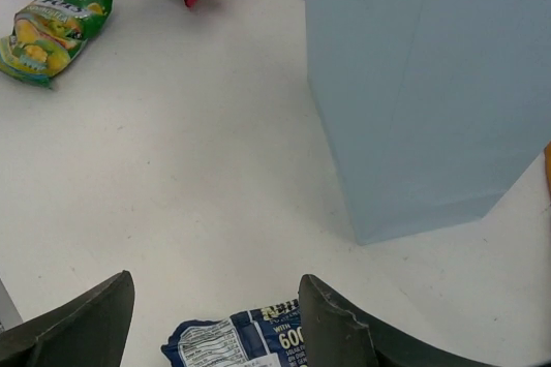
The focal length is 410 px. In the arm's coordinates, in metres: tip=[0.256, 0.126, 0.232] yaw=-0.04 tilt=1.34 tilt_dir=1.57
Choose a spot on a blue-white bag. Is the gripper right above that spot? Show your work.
Blue-white bag: pixel (240, 366)
Going straight down, the gripper lands at: (263, 360)
Error right in the picture ≈ -0.017 m
Error up in the picture ≈ -0.006 m
Picture right, in the arm's axes = (cos(yaw), sin(yaw)) = (cos(-0.04), sin(-0.04)) = (0.999, -0.040)
Picture up, in the arm's axes = (-sin(yaw), cos(yaw)) = (0.040, 0.999)
Move = error right × picture right + error up × picture up = -0.017 × (0.999, -0.040) + (-0.006) × (0.040, 0.999) = (-0.017, -0.005) m
New position = tip + move = (0.256, 0.126) + (-0.017, -0.005) = (0.239, 0.121) m
Distance to move = √((-0.017)² + (-0.005)²) = 0.018 m
Lined up (within 0.02 m)? 0.018 < 0.02, so yes
